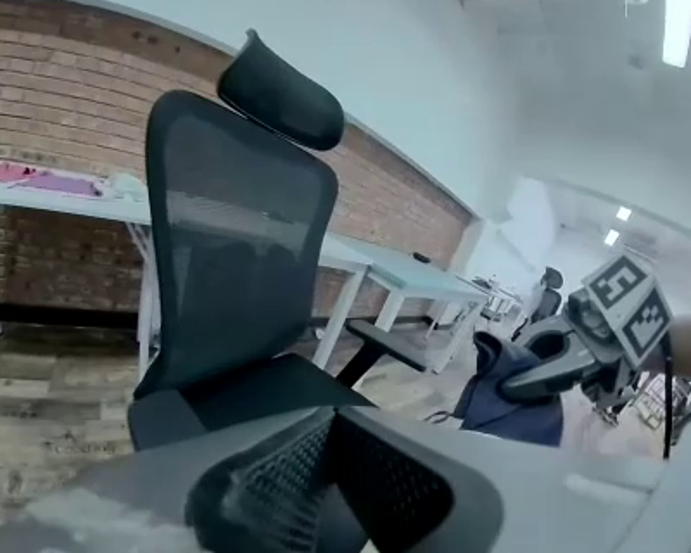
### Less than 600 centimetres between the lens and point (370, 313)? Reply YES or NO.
YES

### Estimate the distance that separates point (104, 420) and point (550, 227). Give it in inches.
215.9 inches

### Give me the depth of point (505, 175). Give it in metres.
2.604 metres

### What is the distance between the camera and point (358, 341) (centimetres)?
204.8 centimetres

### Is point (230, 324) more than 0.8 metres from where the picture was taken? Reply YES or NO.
NO

